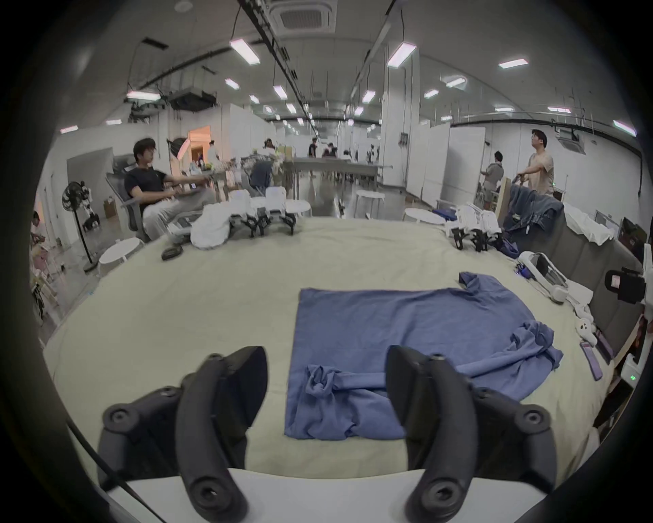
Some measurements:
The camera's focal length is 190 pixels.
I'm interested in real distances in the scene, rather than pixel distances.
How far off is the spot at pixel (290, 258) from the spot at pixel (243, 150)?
705 centimetres
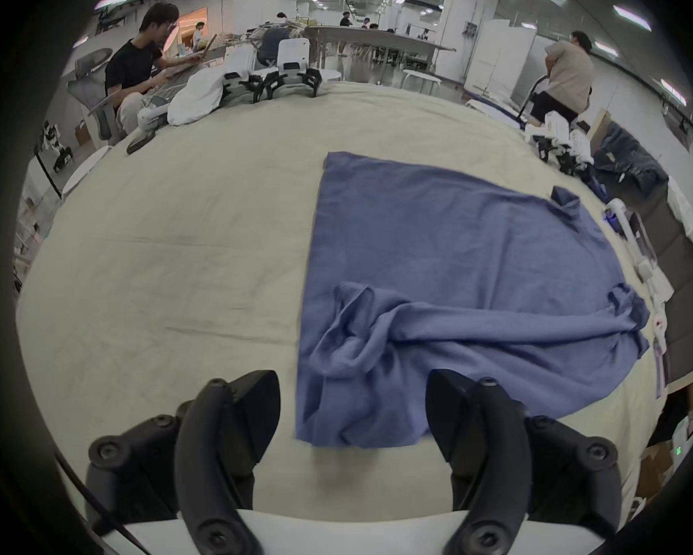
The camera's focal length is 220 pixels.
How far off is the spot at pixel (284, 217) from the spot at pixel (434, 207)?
17 centimetres
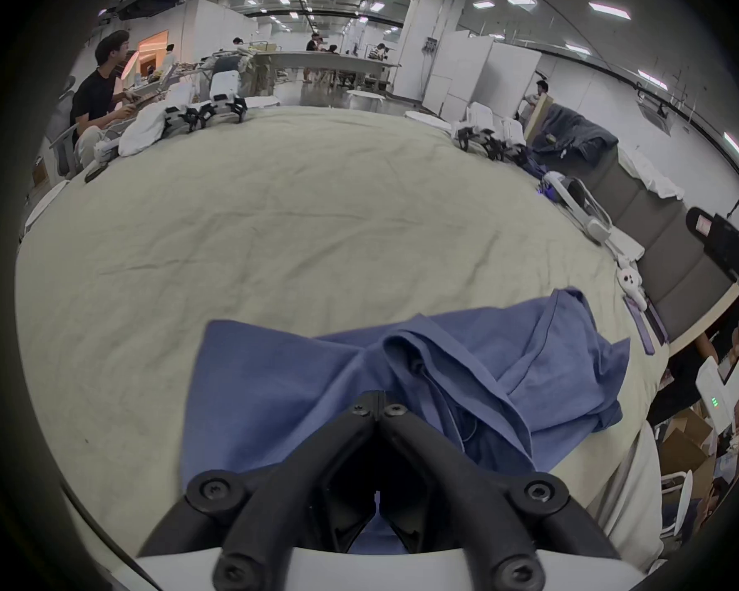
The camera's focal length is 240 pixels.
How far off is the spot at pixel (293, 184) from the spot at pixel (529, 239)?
41 centimetres
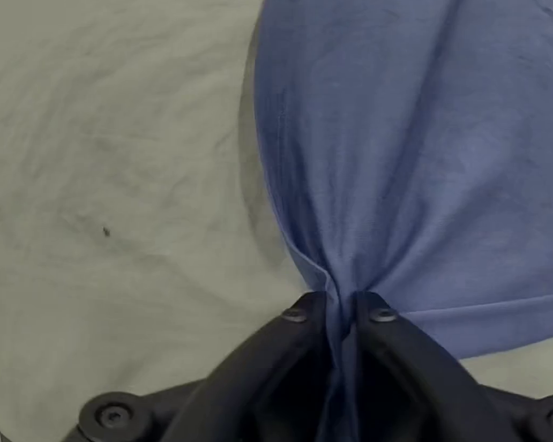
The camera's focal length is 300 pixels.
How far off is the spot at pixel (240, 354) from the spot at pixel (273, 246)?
6 centimetres
